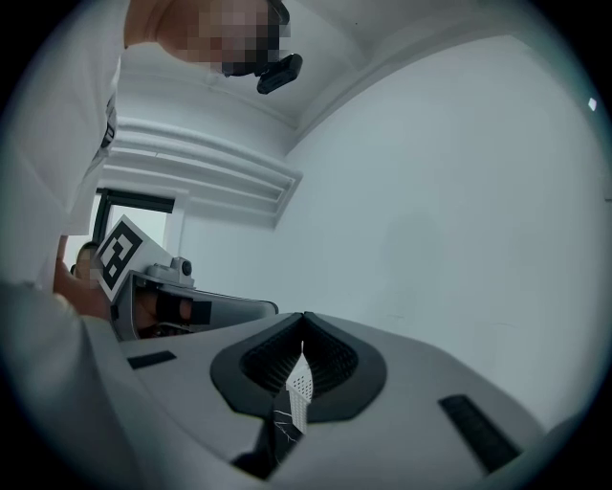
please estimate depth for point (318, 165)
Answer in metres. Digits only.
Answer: 1.083
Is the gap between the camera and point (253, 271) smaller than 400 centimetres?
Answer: Yes.
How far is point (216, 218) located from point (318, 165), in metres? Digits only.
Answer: 1.040
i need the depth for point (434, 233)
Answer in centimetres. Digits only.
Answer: 46.8
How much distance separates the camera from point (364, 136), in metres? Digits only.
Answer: 0.759
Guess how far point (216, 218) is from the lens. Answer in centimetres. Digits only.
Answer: 122.9
